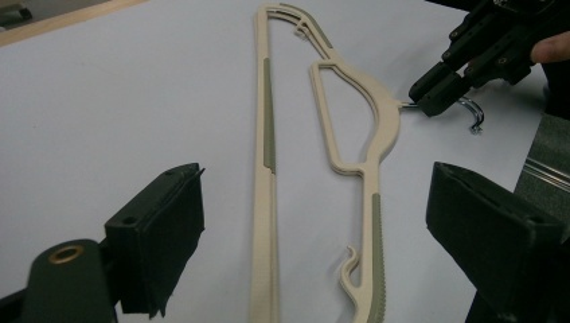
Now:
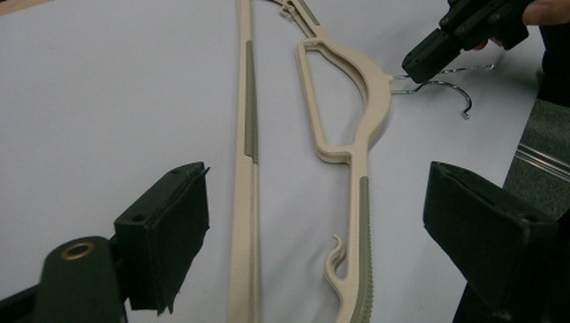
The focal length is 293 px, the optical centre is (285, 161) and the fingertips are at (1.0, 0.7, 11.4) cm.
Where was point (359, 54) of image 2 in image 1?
[370, 79]
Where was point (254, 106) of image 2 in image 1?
[272, 120]
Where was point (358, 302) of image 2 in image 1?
[372, 309]
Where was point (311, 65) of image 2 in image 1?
[325, 83]
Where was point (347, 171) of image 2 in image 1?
[360, 186]
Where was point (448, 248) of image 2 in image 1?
[452, 249]
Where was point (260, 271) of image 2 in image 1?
[279, 276]
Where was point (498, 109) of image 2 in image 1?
[506, 125]
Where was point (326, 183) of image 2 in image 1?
[340, 196]
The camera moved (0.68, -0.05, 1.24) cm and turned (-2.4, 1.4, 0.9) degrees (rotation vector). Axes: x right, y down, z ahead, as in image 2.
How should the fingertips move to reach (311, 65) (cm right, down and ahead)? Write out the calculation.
Same point in image 1: (325, 83)
Lens distortion: small
Corrected for the turn = (325, 83) rotated by (2.4, -1.4, -0.9) degrees = (317, 69)
Parallax in x = 317 - 311 = 6 px, too small to triangulate
Depth ~ 28.6 cm
Right of the camera = (x - centre x) * depth / focal length = (311 - 285) * 28.6 / 293 = 2.5 cm
Down from the camera = (y - centre y) * depth / focal length = (65 - 161) * 28.6 / 293 = -9.4 cm
From the fingertips = (right, down, depth) - fingertips = (2.5, -9.4, 28.6) - (1.0, 0.7, 11.4) = (1.5, -10.1, 17.2) cm
Would closing now pinch that exact spot? no
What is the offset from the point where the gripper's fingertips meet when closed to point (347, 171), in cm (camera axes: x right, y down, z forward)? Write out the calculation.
Same point in image 1: (360, 186)
Lens distortion: small
Corrected for the turn = (360, 186) rotated by (2.4, -1.4, -0.9) degrees = (353, 172)
Parallax in x = 353 - 347 = 6 px, too small to triangulate
Depth ~ 20.7 cm
Right of the camera = (x - centre x) * depth / focal length = (347 - 285) * 20.7 / 293 = 4.4 cm
Down from the camera = (y - centre y) * depth / focal length = (171 - 161) * 20.7 / 293 = 0.7 cm
From the fingertips = (right, down, depth) - fingertips = (4.4, 0.7, 20.7) - (1.0, 0.7, 11.4) = (3.4, 0.0, 9.3) cm
Would closing now pinch that exact spot? no
